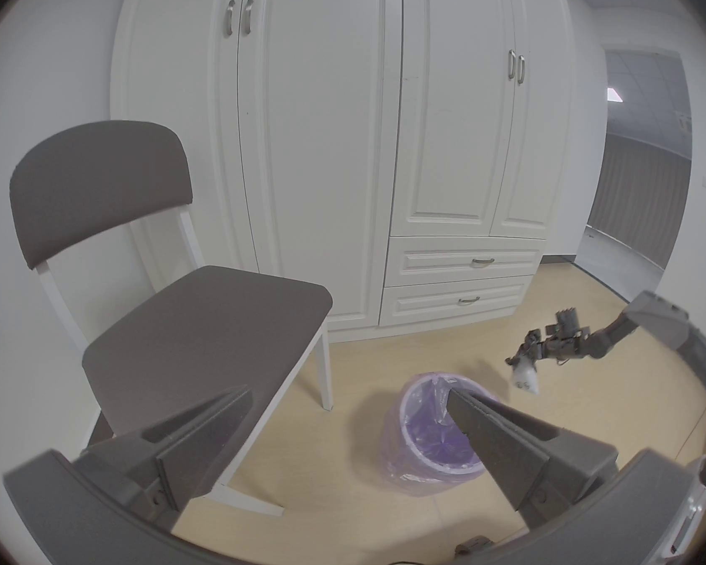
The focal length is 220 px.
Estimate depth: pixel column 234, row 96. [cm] 37.3 cm
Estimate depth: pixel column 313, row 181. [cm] 52.6 cm
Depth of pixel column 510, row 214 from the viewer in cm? 68.4 cm
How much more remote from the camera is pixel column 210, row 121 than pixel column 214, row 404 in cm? 32.1 cm
